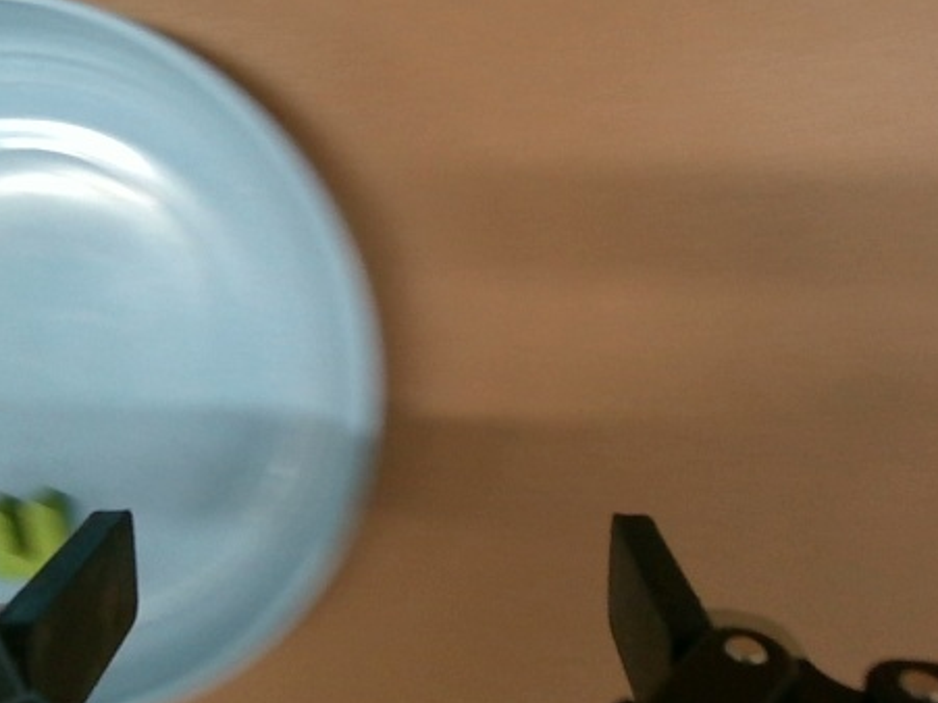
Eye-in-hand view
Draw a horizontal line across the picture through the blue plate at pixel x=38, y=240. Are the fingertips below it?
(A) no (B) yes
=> (B)
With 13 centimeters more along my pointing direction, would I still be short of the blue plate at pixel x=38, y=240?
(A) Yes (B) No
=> (B)
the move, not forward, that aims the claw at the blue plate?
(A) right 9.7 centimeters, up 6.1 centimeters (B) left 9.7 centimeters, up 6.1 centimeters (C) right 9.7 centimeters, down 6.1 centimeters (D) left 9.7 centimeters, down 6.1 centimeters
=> (B)
